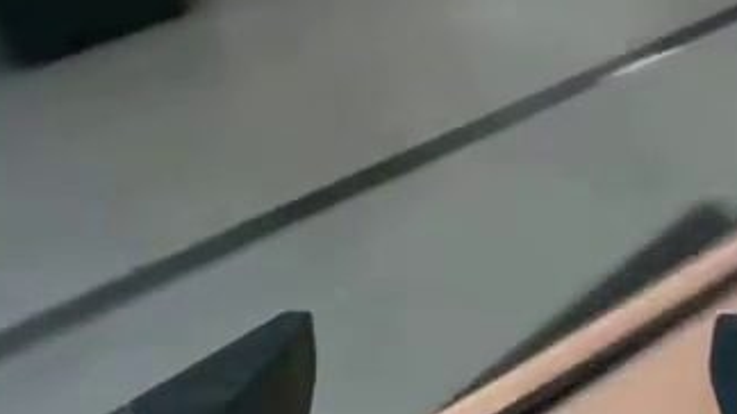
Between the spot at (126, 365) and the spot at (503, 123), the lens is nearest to the spot at (126, 365).
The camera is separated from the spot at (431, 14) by 2.40 m.
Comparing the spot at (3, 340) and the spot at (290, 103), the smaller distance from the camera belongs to the spot at (3, 340).
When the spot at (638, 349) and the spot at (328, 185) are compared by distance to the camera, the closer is the spot at (638, 349).
